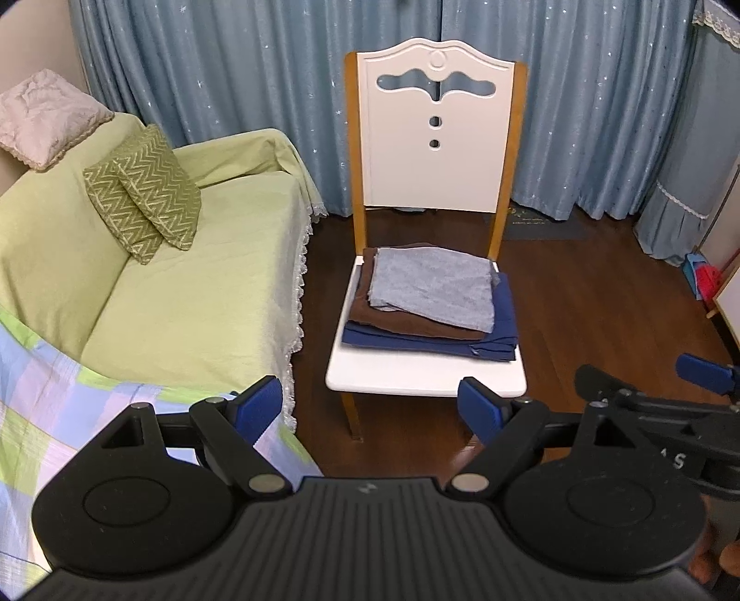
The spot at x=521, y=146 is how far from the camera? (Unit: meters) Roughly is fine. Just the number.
1.5

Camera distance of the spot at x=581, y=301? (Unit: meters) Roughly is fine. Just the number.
1.3

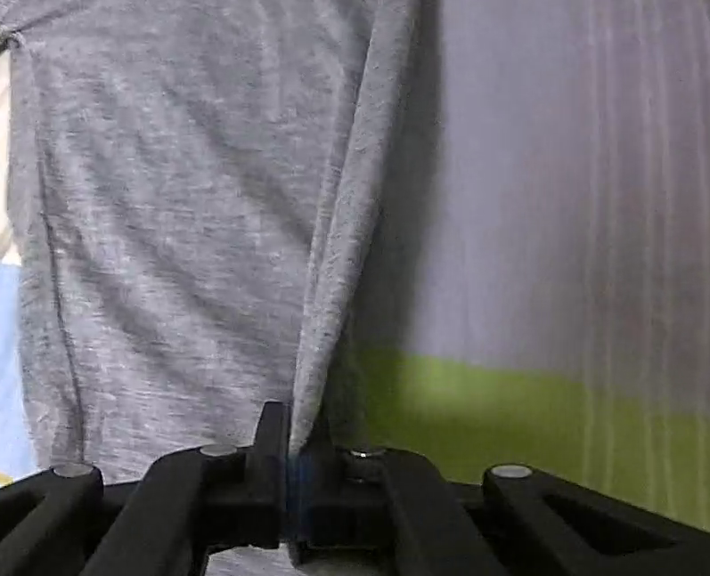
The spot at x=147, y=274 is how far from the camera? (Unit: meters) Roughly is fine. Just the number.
0.2

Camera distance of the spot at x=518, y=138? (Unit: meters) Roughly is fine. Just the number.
0.2

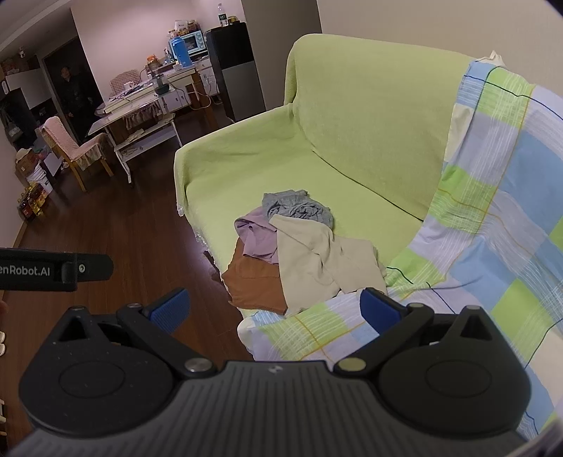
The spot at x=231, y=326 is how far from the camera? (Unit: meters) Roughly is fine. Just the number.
1.0

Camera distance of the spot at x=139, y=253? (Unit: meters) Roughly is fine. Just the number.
1.4

